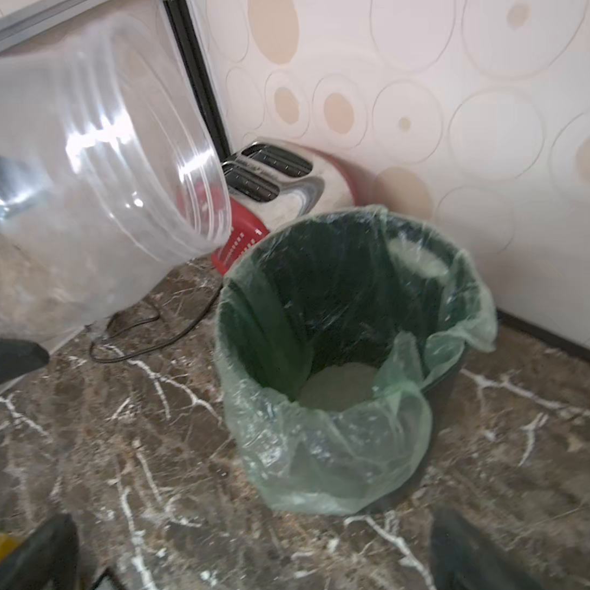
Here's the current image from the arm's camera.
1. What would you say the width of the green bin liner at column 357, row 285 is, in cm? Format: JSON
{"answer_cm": 18.1}
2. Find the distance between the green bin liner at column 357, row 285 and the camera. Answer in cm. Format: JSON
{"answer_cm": 39.1}
